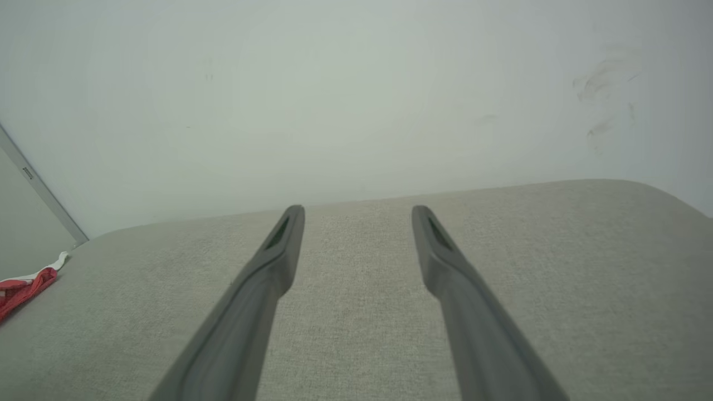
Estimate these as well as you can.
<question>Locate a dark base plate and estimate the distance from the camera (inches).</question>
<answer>I can't tell, because I don't see any dark base plate.</answer>
